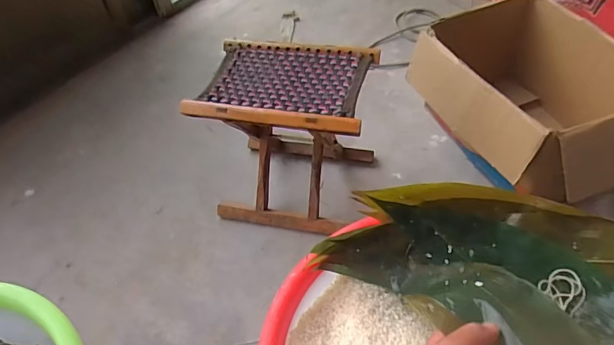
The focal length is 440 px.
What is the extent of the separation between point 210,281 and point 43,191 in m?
0.614

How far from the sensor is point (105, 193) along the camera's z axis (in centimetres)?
121.1

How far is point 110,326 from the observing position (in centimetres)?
84.4

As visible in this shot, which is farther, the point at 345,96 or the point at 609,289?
the point at 345,96

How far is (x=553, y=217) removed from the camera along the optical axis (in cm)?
50.0

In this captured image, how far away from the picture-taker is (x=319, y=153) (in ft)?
3.143

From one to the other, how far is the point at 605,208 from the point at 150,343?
3.394 ft

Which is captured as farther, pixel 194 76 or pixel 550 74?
pixel 194 76

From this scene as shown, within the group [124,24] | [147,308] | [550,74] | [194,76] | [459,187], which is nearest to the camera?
[459,187]

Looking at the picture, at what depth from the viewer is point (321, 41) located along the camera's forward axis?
1.709 meters

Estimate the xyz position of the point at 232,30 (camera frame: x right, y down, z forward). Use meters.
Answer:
(-0.310, -0.586, 1.824)

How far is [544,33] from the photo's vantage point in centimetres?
113.0

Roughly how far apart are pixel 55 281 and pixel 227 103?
0.590m

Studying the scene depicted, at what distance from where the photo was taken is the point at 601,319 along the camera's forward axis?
443mm

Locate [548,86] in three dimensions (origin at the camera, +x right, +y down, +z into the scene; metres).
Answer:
(0.643, -0.230, 1.176)

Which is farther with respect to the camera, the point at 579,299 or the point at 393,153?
the point at 393,153

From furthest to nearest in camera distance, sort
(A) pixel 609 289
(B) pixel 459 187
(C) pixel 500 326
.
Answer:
(B) pixel 459 187 > (A) pixel 609 289 > (C) pixel 500 326

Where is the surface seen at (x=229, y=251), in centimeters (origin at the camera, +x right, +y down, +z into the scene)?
(-17.2, 17.7, 98.6)

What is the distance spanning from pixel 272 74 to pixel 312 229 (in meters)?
0.338

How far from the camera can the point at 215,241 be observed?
1.014m

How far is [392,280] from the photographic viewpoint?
1.757ft

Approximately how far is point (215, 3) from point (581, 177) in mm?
1702

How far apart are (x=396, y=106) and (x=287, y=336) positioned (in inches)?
37.55
